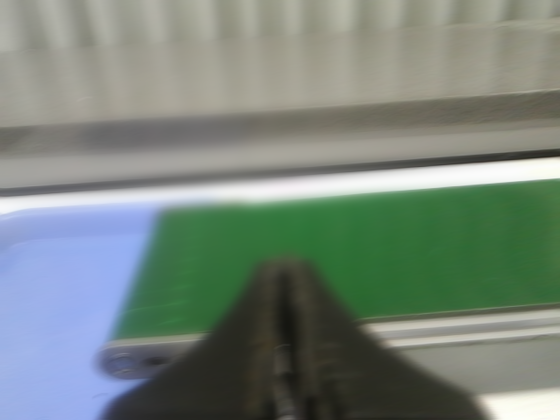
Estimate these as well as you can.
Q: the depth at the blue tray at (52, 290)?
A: 15.5 in.
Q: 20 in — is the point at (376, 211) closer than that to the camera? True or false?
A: True.
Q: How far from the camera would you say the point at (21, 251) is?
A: 17.8 in.
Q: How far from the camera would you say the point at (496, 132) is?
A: 22.5 in.
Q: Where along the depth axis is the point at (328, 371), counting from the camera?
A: 2.6 in.
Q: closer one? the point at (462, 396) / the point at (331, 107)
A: The point at (462, 396).
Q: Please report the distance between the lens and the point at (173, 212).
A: 14.6 in.
